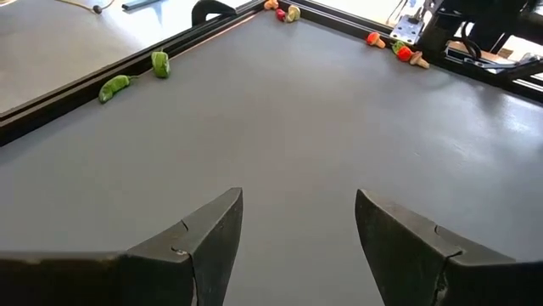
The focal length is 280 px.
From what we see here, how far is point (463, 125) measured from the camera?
1.344 ft

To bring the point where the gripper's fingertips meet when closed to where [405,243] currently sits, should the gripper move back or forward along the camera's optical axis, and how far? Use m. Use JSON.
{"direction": "back", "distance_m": 0.038}

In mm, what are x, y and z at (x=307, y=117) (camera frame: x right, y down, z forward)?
(45, -51, 369)

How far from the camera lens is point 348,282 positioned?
228mm

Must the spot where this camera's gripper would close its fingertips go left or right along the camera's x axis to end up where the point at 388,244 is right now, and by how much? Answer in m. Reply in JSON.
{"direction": "right", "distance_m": 0.023}

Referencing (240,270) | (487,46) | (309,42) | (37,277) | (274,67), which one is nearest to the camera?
(37,277)

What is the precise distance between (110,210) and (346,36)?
1.752ft

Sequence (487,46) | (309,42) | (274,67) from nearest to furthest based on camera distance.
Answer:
(274,67) < (309,42) < (487,46)

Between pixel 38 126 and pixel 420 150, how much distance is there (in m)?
0.45

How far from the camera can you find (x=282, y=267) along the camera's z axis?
9.02 inches

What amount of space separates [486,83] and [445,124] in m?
0.21

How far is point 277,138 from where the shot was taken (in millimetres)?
332

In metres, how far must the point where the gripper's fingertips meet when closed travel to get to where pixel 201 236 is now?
0.05

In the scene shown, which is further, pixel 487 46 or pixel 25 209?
pixel 487 46

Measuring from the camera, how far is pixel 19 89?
1.118 ft

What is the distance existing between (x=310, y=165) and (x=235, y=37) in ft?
1.02

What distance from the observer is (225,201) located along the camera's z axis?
0.09 meters

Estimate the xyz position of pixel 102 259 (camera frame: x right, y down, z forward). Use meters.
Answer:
(-0.022, 0.014, 0.035)

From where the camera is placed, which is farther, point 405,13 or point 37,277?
point 405,13

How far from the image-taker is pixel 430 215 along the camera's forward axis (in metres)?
0.29

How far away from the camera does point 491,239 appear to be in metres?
0.28

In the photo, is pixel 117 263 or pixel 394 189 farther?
pixel 394 189

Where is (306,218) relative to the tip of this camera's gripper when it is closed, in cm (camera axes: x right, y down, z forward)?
(2.1, 4.1, 15.5)

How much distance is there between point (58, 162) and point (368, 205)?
300mm

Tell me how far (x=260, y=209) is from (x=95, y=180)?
0.16 meters

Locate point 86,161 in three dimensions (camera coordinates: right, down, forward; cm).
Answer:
(-18.7, 0.6, 27.2)

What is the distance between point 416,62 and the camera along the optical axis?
51.7 centimetres
